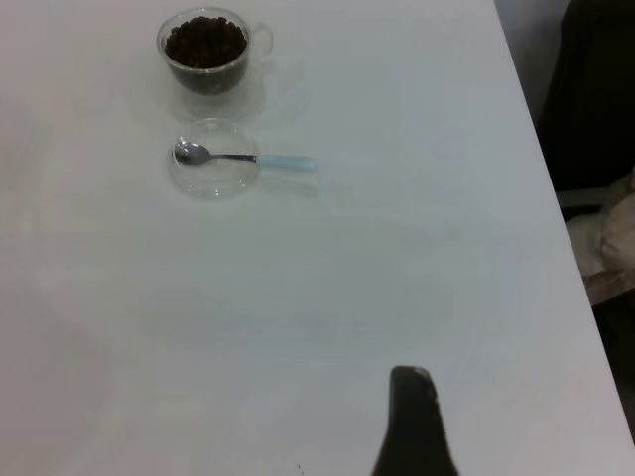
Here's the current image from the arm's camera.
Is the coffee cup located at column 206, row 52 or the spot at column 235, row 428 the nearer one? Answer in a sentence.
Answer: Between the coffee cup located at column 206, row 52 and the spot at column 235, row 428, the lens is nearest to the spot at column 235, row 428.
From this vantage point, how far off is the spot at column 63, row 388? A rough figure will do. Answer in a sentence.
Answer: The spot at column 63, row 388 has a depth from the camera of 460 millimetres.
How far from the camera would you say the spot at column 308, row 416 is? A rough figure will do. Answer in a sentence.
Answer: Seen from the camera, the spot at column 308, row 416 lies at a depth of 454 millimetres.
